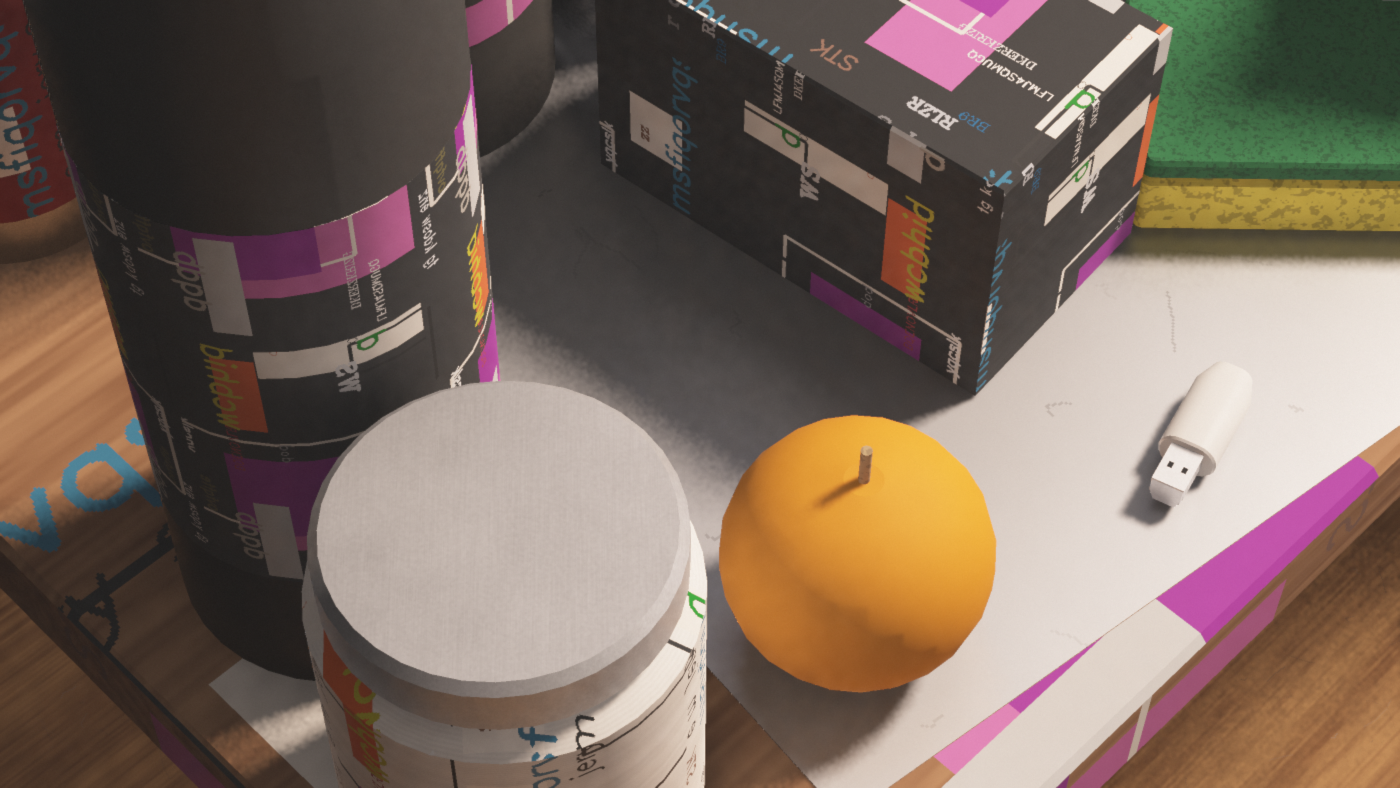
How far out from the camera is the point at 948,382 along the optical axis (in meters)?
0.62

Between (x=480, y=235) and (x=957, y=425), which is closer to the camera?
(x=480, y=235)

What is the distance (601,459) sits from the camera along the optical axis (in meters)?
0.48

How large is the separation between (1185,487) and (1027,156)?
0.284 feet

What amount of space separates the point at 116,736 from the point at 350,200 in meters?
1.19

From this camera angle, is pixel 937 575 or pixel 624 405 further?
pixel 624 405

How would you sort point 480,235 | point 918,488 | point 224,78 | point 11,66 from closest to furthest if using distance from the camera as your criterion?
point 224,78 < point 480,235 < point 918,488 < point 11,66

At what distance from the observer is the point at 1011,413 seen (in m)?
0.62

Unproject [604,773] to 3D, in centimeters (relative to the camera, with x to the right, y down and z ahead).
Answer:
(-1.8, 7.0, 48.2)

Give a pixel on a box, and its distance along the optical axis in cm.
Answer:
(894,149), 58.0 cm

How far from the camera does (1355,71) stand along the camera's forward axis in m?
0.65

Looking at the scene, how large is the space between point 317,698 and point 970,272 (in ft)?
0.57

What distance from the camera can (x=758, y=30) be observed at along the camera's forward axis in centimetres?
59.5

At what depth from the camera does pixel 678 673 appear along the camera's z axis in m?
0.48

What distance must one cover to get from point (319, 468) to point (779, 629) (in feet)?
0.34

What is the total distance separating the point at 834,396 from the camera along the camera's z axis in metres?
0.62

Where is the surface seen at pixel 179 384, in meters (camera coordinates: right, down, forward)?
(-0.099, -0.002, 0.497)

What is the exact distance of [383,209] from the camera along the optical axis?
1.517 feet
